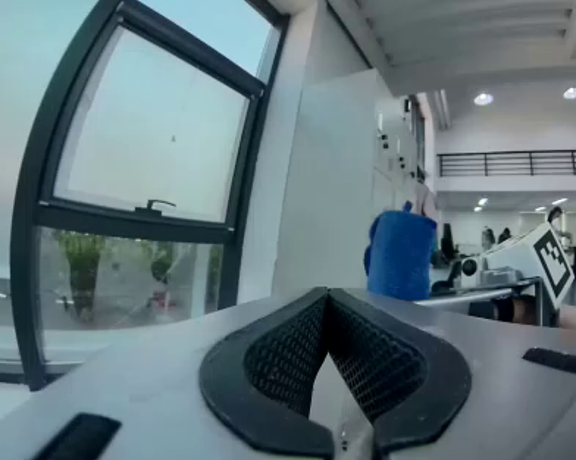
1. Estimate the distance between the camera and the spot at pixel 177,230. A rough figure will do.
40 inches.
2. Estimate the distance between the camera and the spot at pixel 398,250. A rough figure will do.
5 inches.
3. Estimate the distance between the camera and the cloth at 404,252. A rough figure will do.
5 inches.
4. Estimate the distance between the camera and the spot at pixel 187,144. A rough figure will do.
40 inches.
